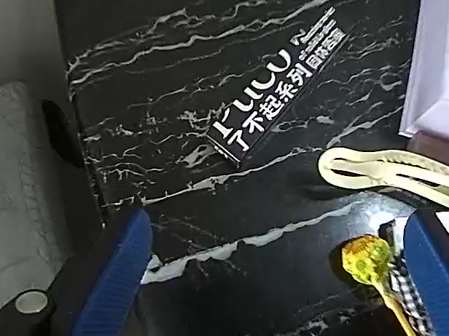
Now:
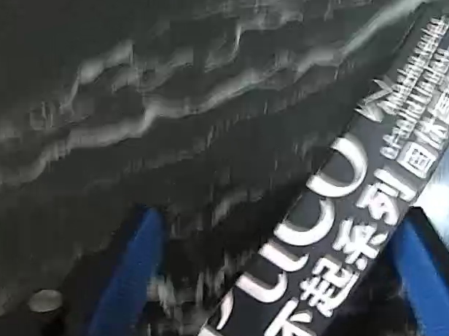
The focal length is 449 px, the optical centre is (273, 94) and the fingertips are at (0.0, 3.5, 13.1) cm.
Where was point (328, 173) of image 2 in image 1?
[273, 63]
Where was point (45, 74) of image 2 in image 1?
[139, 17]
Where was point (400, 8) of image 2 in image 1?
[315, 2]
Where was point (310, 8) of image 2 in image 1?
out of view
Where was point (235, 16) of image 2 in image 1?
out of view
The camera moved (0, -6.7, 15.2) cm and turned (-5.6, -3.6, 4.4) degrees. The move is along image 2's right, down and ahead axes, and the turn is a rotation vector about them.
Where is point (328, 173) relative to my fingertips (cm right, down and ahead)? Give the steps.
Same point in image 1: (273, 63)
Lens distortion: small
Without the rotation = (273, 63) rotated by (5.6, 3.6, -4.4) degrees = (297, 17)
Shift in y = 17 − 173 = -156 px
Pixels from centre = 17 − 94 = -77 px
Depth = (focal length × move down − pixels from centre × move ahead) / shift = (449 × (-6.7) − (-77) × 15.2) / (-156) = (-3008.3 − (-1170.4)) / (-156) = -1837.9 / (-156) = 11.8 cm
Right of the camera = (x − centre x) × depth / focal length = (328 − 273) × 11.8 / 449 = 1.4 cm
Down from the camera = (y − centre y) × depth / focal length = (173 − 94) × 11.8 / 449 = 2.1 cm
From the fingertips = (right, down, depth) − fingertips = (1.4, 2.1, 11.8) − (0.0, 3.5, 13.1) = (1.4, -1.4, -1.3) cm
Is that point where the fingertips would close? maybe
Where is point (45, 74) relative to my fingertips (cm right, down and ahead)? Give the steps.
Same point in image 1: (139, 17)
Lens distortion: too large to triangulate
Depth ≈ 13.7 cm
Right of the camera ≈ -7.7 cm
Down from the camera ≈ -0.7 cm
From the fingertips = (right, down, depth) − fingertips = (-7.7, -0.7, 13.7) − (0.0, 3.5, 13.1) = (-7.7, -4.2, 0.6) cm
Is that point where the fingertips would close? no
